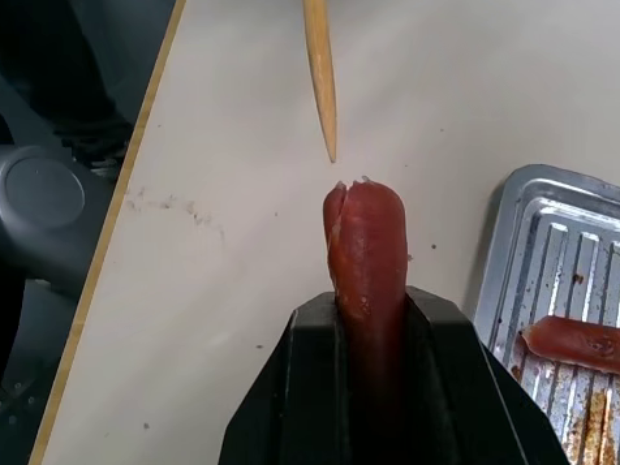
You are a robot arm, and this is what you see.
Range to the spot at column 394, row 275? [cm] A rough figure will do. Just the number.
9
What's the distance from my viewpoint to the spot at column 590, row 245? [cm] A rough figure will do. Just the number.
20
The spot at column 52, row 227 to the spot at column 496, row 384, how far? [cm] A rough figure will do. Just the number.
39
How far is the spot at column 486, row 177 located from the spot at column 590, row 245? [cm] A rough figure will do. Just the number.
5
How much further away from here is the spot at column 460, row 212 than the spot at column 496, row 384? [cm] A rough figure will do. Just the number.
16
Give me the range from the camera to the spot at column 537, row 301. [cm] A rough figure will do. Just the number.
19
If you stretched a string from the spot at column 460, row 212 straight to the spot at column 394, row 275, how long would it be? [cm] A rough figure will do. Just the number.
15
